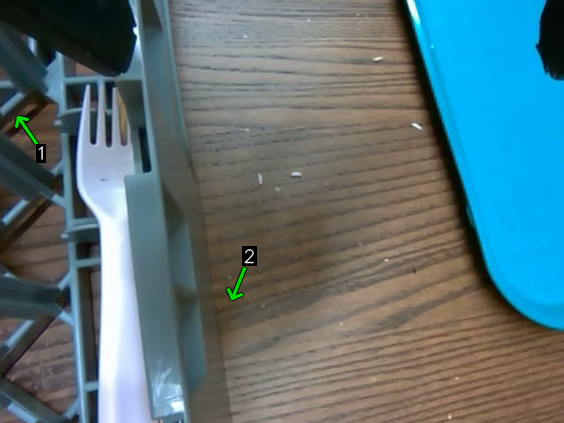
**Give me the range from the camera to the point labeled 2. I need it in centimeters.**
Maybe 22.2 cm.

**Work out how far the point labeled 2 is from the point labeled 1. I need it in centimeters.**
Approximately 13.8 cm.

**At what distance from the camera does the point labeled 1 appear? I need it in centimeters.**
Approximately 23.1 cm.

